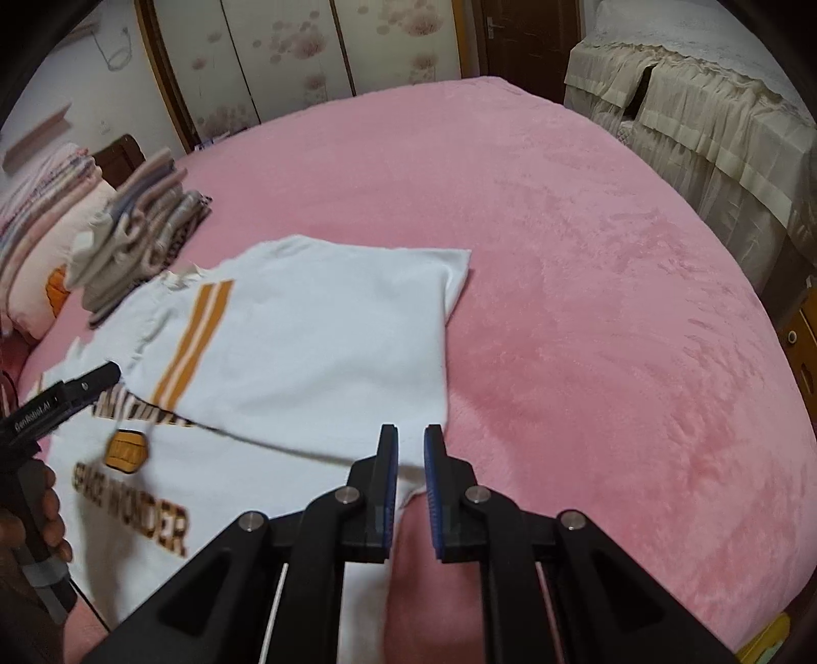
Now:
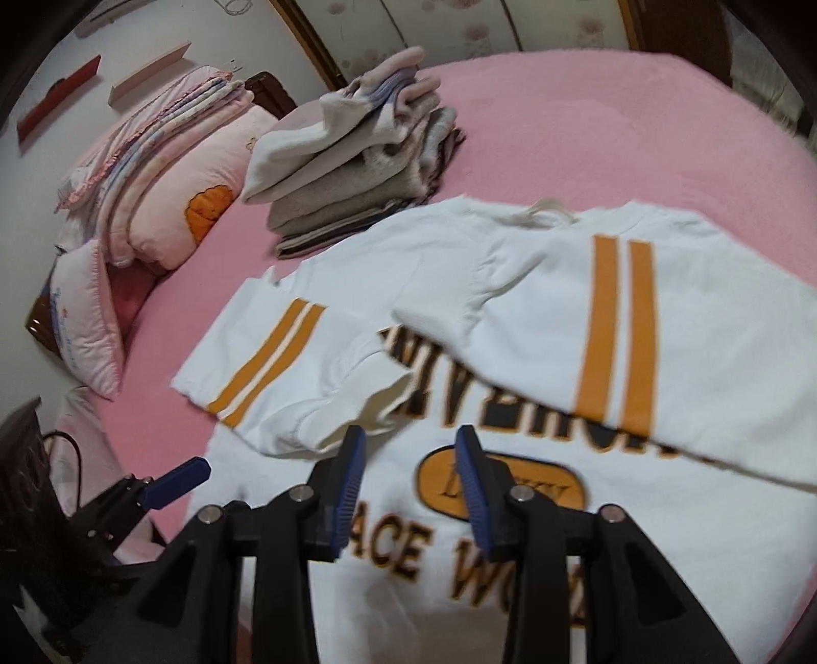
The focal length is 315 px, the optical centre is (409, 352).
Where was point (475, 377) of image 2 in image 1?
[130, 392]
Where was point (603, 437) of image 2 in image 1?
[161, 415]
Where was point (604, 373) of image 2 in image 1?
[169, 378]
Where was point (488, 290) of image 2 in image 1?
[143, 339]
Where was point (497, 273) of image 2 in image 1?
[148, 327]
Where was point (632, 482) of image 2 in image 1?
[167, 442]
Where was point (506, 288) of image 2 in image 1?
[153, 336]
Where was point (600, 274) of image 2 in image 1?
[193, 313]
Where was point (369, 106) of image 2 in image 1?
[111, 221]
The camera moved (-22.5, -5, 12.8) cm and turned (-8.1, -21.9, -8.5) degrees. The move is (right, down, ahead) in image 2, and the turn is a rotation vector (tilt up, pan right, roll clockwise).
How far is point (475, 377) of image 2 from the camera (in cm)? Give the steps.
Same point in image 1: (130, 392)
Lens distortion: too large to triangulate
Depth by eye ≈ 19.2 cm
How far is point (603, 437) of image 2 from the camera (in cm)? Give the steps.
Same point in image 1: (161, 415)
Lens distortion: too large to triangulate
Depth by eye ≈ 13.9 cm
